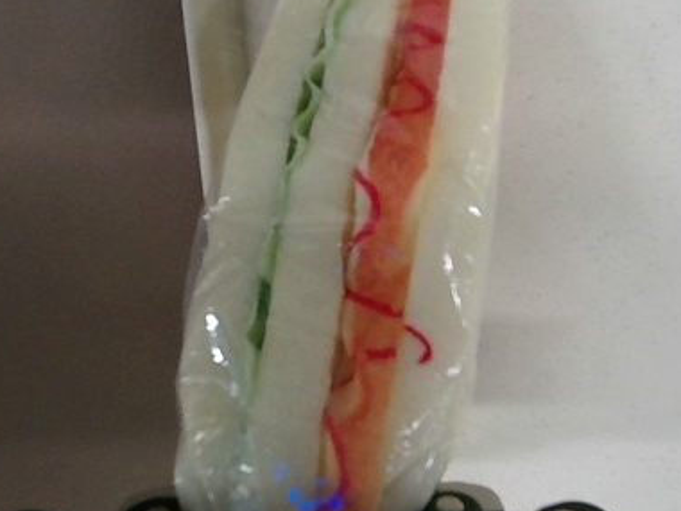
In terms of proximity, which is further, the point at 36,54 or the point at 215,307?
the point at 36,54

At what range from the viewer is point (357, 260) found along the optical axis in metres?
0.128

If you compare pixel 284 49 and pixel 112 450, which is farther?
pixel 112 450

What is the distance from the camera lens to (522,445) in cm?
21.6

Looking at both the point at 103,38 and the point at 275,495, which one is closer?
the point at 275,495

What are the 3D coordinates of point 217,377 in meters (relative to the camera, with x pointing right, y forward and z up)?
(-0.021, 0.126, -0.021)

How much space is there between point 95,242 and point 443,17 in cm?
12.7

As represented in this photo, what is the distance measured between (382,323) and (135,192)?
109mm

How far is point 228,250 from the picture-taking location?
13.3 cm

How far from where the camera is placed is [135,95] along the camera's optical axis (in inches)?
7.57

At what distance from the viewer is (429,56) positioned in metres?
0.142

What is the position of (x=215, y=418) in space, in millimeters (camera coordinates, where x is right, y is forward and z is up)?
(-21, 123, -28)

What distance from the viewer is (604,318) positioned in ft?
0.631

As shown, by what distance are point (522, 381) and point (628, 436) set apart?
0.039m

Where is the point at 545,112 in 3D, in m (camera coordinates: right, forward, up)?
(0.052, 0.170, 0.036)

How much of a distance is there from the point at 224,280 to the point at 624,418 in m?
0.138

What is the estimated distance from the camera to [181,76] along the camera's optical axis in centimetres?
18.7

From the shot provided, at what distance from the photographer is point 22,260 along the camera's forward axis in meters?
0.223

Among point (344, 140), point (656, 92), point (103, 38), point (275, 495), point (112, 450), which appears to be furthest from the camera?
point (112, 450)

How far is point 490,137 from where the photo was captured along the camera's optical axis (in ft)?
0.446

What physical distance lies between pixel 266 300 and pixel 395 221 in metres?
0.028

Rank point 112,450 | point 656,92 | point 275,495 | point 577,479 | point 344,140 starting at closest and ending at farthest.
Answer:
point 275,495, point 344,140, point 656,92, point 577,479, point 112,450

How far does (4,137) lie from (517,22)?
0.145 metres
